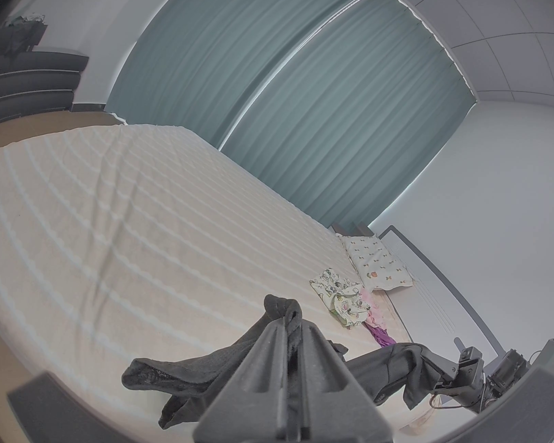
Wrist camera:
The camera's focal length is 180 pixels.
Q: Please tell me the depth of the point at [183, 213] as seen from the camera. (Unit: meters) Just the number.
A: 0.53
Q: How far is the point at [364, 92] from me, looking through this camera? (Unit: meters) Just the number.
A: 1.34
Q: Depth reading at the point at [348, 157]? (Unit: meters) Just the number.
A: 1.63
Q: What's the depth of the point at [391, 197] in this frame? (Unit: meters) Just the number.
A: 1.78
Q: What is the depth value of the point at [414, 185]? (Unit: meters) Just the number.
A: 1.60
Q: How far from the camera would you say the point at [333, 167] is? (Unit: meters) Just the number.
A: 1.68
